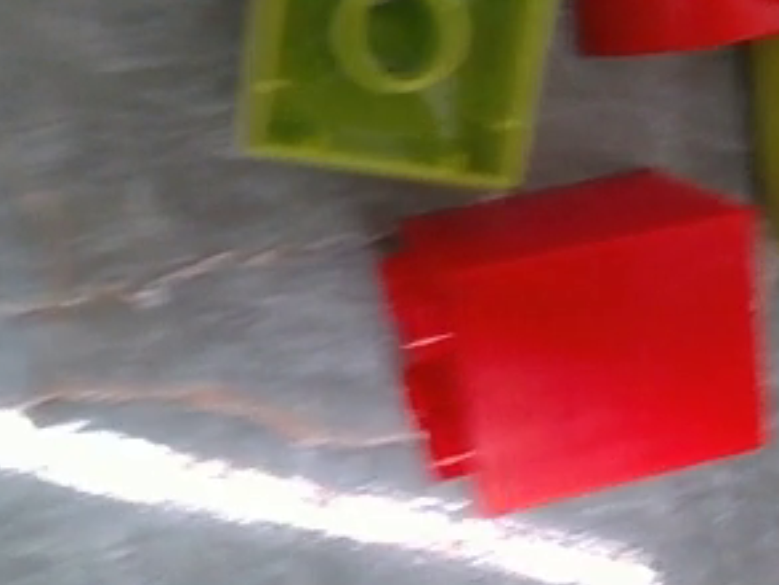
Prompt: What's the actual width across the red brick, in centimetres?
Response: 4.8 centimeters.

